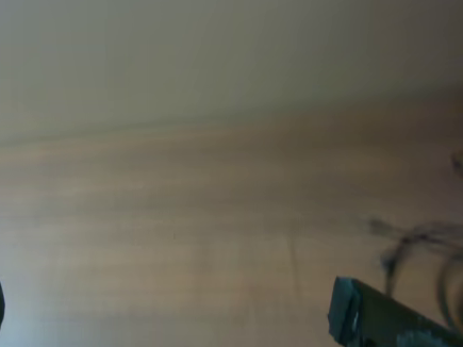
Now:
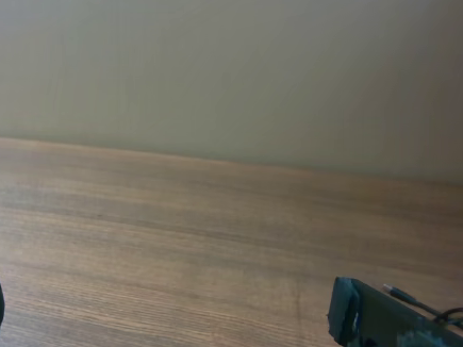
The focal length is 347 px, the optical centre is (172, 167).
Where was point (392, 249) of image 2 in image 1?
[372, 181]
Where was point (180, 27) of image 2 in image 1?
[141, 8]
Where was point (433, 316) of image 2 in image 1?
[406, 238]
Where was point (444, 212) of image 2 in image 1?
[420, 129]
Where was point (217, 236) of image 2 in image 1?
[219, 205]
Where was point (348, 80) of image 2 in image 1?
[314, 20]
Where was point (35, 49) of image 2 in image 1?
[10, 61]
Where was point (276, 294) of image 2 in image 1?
[275, 249]
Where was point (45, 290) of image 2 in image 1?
[89, 289]
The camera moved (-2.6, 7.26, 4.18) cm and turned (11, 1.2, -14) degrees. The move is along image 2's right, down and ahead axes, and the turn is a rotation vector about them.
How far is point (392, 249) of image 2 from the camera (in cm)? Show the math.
In image 1: (372, 181)
Lens distortion: small
Without the rotation = (372, 181) rotated by (-11, -1.2, 14) degrees = (352, 297)
Parallax in y = 297 - 249 = 48 px
Pixels from centre = 297 - 167 = 130 px
Depth = (focal length * move down - pixels from centre * move ahead) / parallax = (347 * 7.26 - 130 * 4.18) / 48 = (2519.22 - 543.4) / 48 = 1975.82 / 48 = 41.2 cm
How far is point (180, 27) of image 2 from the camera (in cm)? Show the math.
In image 1: (141, 8)
Lens distortion: small
Without the rotation = (141, 8) rotated by (-11, -1.2, 14) degrees = (165, 79)
Parallax in y = 79 - 27 = 52 px
Pixels from centre = 79 - 167 = -88 px
Depth = (focal length * move down - pixels from centre * move ahead) / parallax = (347 * 7.26 - (-88) * 4.18) / 52 = (2519.22 - (-367.84)) / 52 = 2887.06 / 52 = 55.5 cm
